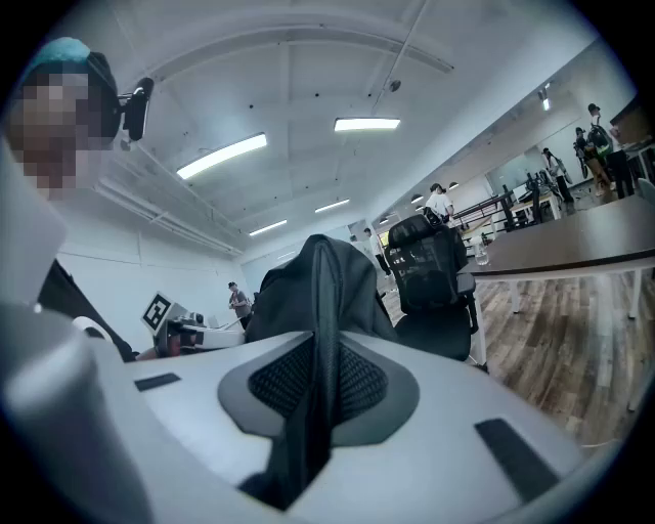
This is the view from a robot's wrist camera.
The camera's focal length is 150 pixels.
sensor-to-spot at pixel (x=346, y=188) distance (meters): 5.0
sensor-to-spot at pixel (x=394, y=143) distance (meters): 3.0
sensor-to-spot at pixel (x=301, y=237) distance (meters): 5.2
sensor-to-spot at pixel (x=207, y=183) distance (meters): 2.6
sensor-to-spot at pixel (x=423, y=334) distance (meters): 0.8
sensor-to-spot at pixel (x=284, y=121) distance (meters): 2.0
camera depth of the spot at pixel (x=437, y=151) (meters): 2.3
